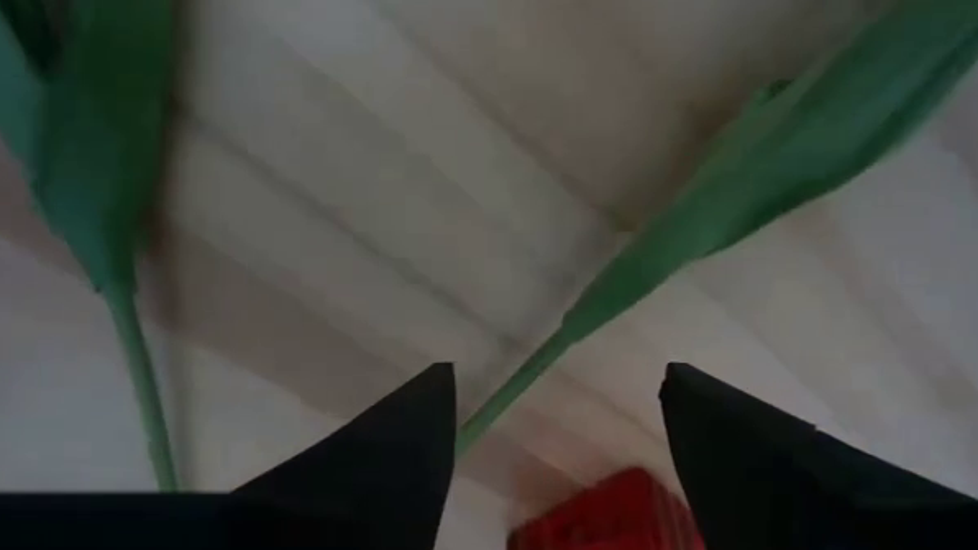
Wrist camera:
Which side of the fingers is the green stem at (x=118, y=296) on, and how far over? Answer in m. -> 0.098 meters to the left
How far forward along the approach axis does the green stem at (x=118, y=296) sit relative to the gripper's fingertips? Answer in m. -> ~0.013 meters
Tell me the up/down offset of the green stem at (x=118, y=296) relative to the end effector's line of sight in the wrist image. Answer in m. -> 0.014 meters up
